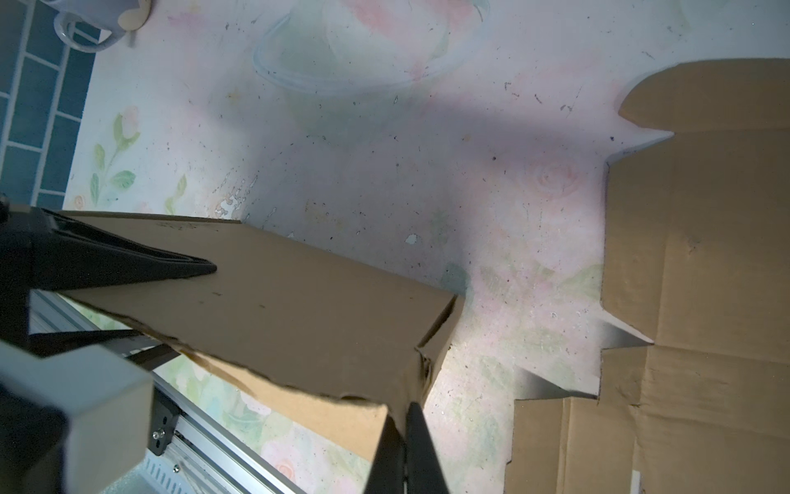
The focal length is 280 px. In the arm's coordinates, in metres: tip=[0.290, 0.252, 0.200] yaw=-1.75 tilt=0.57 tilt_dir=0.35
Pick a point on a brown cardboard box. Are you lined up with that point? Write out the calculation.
Brown cardboard box: pixel (687, 420)
Where the gripper would land: (412, 394)
Gap right in the picture ≈ 0.181 m
Gap up in the picture ≈ -0.069 m
Picture right, in the arm's axes = (cos(yaw), sin(yaw)) = (cos(-1.75), sin(-1.75)) = (-0.178, -0.984)
Picture up, in the arm's axes = (-sin(yaw), cos(yaw)) = (0.984, -0.178)
Move = gap right · picture right + gap up · picture up = 0.181 · (-0.178, -0.984) + (-0.069) · (0.984, -0.178) = (-0.100, -0.166) m
New position = tip + move = (0.290, 0.252) + (-0.100, -0.166) = (0.190, 0.086) m
Distance to move = √((-0.100)² + (-0.166)²) = 0.194 m
Lined up (within 0.02 m)? 0.194 ≥ 0.02, so no
